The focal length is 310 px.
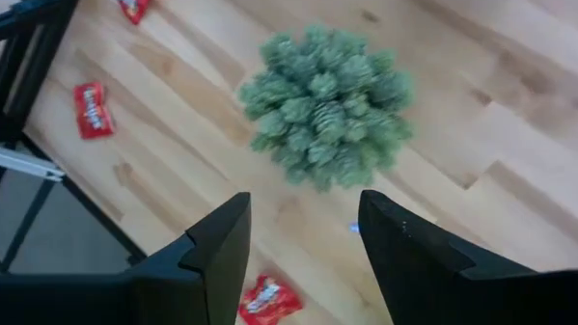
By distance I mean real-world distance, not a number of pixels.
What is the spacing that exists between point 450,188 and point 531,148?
8.5cm

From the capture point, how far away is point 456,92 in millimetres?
330

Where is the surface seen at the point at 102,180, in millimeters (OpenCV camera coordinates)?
(-291, 29, 486)

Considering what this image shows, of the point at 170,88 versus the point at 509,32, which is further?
the point at 170,88

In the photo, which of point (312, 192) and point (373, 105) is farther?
point (312, 192)

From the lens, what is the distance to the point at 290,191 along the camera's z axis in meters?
0.398

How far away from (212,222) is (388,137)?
7.65 inches

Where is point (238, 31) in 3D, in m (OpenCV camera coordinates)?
(-0.063, -0.164, 0.389)

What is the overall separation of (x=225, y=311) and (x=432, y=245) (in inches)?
1.99

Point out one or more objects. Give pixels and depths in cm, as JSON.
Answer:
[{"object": "plant", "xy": [327, 105], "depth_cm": 23.8}]

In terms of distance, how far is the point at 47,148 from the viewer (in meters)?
0.512

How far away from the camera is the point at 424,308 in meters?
0.071

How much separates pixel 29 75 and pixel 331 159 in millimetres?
518

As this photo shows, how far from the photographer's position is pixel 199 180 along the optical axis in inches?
17.12

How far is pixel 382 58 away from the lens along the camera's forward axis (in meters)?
0.255

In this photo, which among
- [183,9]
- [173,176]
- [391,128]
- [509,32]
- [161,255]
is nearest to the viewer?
[161,255]

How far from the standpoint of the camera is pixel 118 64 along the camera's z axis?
448mm

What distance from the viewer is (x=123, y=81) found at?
44.9cm
